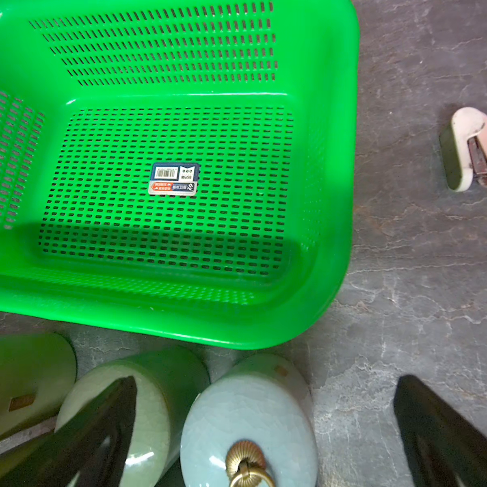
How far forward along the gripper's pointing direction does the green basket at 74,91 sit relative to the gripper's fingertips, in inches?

About 12.2 inches.

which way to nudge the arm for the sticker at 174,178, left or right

Left.

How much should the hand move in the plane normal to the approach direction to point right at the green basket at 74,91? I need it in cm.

Left: 23.1 centimeters, up: 8.9 centimeters.

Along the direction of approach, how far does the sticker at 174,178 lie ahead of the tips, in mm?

About 230 millimeters.

